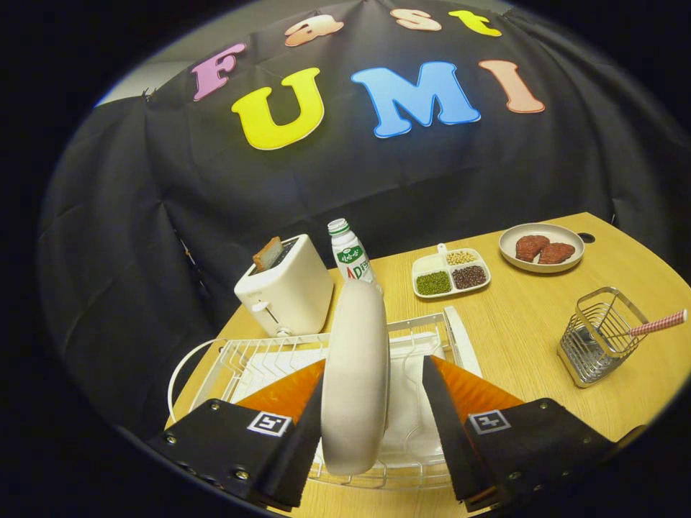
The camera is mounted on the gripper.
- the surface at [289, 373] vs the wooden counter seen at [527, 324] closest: the wooden counter seen at [527, 324]
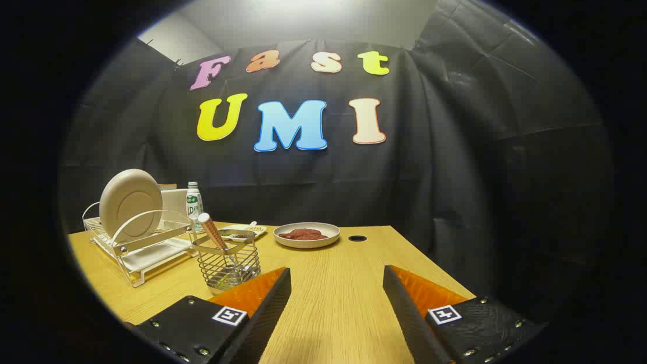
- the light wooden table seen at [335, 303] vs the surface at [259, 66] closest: the light wooden table seen at [335, 303]
